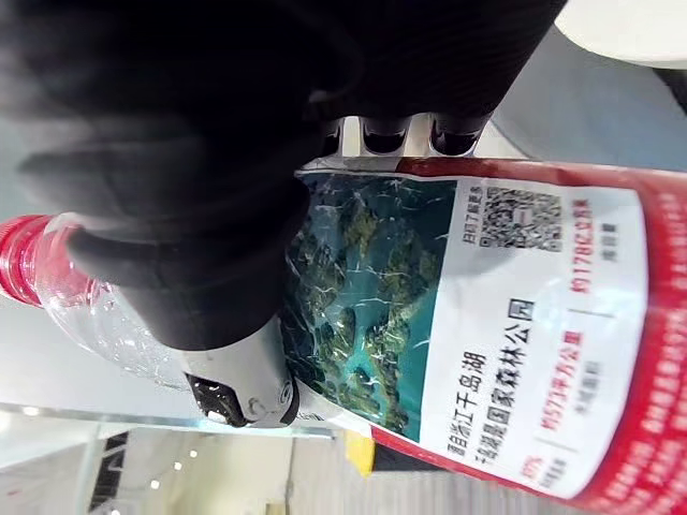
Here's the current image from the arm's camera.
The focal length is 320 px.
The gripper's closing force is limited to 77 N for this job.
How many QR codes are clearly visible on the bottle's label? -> There is one clearly visible QR code on the label.
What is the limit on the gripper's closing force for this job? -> 77 N
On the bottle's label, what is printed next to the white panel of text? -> A picture of islands in water
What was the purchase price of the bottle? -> The photo cannot show that.
the depth at the point at (487, 85)? -> 7 cm.
